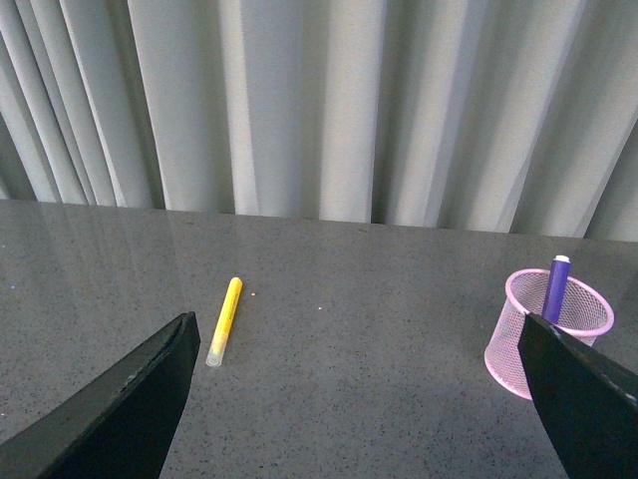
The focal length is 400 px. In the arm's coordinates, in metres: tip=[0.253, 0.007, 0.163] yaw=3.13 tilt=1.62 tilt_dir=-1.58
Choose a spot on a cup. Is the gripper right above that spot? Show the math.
Cup: at (510, 334)
Going straight down, the gripper lands: below the image
Gap right in the image ≈ 0.176 m
Gap up in the image ≈ 0.211 m
Image right, in the arm's axes = (cos(yaw), sin(yaw)) = (cos(3.13), sin(3.13)) = (-1.000, 0.012)
Image up, in the arm's axes = (-sin(yaw), cos(yaw)) = (-0.012, -1.000)
Move = gap right * image right + gap up * image up = 0.176 * (-1.000, 0.012) + 0.211 * (-0.012, -1.000) = (-0.179, -0.209) m
Target = tip + move = (0.253, 0.007) + (-0.179, -0.209) = (0.074, -0.202) m
Length of the move = sqrt((-0.179)^2 + (-0.209)^2) = 0.275 m
Lined up (within 0.02 m)? 0.275 >= 0.02, so no
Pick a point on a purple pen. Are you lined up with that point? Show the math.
Purple pen: at (557, 289)
Going straight down, the gripper lands: below the image
Gap right in the image ≈ 0.221 m
Gap up in the image ≈ 0.235 m
Image right, in the arm's axes = (cos(yaw), sin(yaw)) = (cos(3.13), sin(3.13)) = (-1.000, 0.012)
Image up, in the arm's axes = (-sin(yaw), cos(yaw)) = (-0.012, -1.000)
Move = gap right * image right + gap up * image up = 0.221 * (-1.000, 0.012) + 0.235 * (-0.012, -1.000) = (-0.224, -0.232) m
Target = tip + move = (0.253, 0.007) + (-0.224, -0.232) = (0.029, -0.225) m
Length of the move = sqrt((-0.224)^2 + (-0.232)^2) = 0.322 m
Lined up (within 0.02 m)? 0.322 >= 0.02, so no
